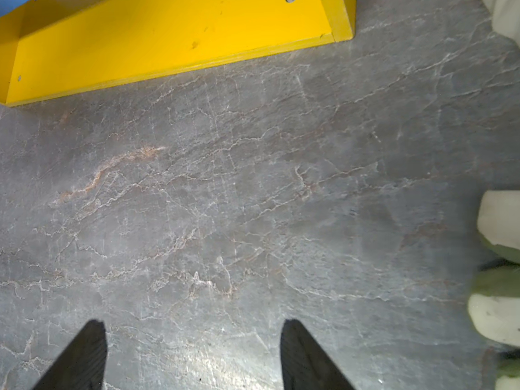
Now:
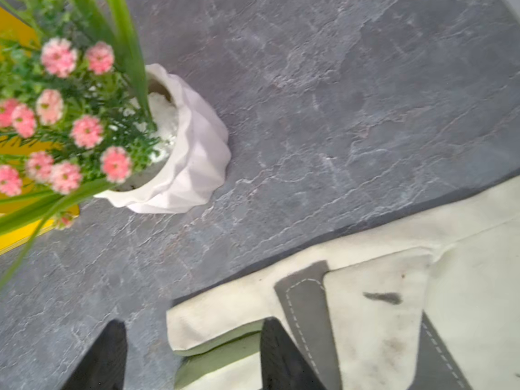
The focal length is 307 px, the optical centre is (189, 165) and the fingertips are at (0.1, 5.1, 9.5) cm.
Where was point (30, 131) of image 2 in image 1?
out of view
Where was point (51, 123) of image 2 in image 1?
out of view
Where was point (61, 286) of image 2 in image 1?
[296, 117]
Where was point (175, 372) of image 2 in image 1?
[471, 274]
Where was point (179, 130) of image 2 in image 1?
out of view
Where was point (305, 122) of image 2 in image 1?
out of view
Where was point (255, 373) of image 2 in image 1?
out of view
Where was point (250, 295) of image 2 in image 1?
out of view
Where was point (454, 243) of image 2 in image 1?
out of view
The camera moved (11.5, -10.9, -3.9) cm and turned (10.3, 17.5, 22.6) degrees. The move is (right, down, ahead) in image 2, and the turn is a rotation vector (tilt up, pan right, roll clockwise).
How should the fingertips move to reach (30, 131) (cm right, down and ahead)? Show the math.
Match in image 1: out of view, so can't triangulate
Estimated depth ~ 10.3 cm
Right of the camera = (x - centre x) * depth / focal length = (30 - 189) * 10.3 / 307 = -5.3 cm
Down from the camera = (y - centre y) * depth / focal length = (131 - 165) * 10.3 / 307 = -1.1 cm
Offset = (right, down, depth) - fingertips = (-5.3, -1.1, 10.3) - (0.1, 5.1, 9.5) = (-5.4, -6.2, 0.8) cm
Between the fingers? no
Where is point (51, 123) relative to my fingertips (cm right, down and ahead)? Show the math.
Match in image 1: out of view, so can't triangulate
Estimated depth ~ 10.0 cm
Right of the camera = (x - centre x) * depth / focal length = (51 - 189) * 10.0 / 307 = -4.5 cm
Down from the camera = (y - centre y) * depth / focal length = (123 - 165) * 10.0 / 307 = -1.4 cm
Offset = (right, down, depth) - fingertips = (-4.5, -1.4, 10.0) - (0.1, 5.1, 9.5) = (-4.6, -6.5, 0.5) cm
Between the fingers? no
